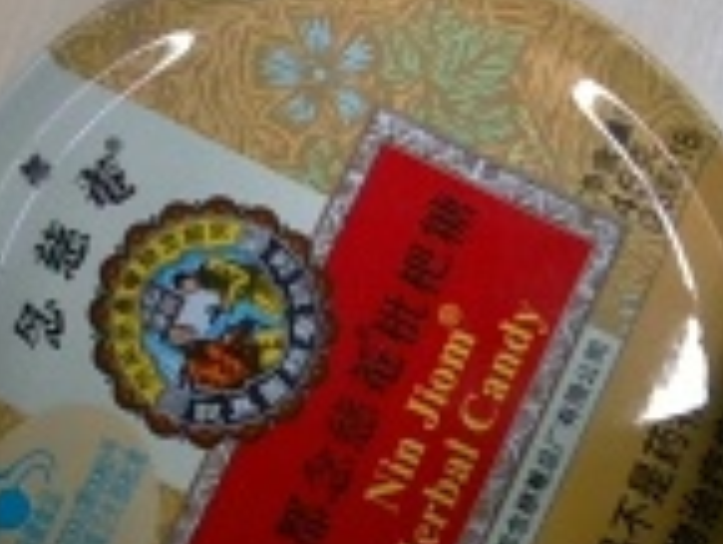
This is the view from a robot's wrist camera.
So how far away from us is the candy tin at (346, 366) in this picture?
7.9 cm.
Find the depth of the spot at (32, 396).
Estimated at 7.8 cm.
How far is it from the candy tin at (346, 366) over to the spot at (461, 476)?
Roughly 1.1 cm.
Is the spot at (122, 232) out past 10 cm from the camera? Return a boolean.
False
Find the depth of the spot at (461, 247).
It's 7.9 cm away.
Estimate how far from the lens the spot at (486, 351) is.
Approximately 8.0 cm.
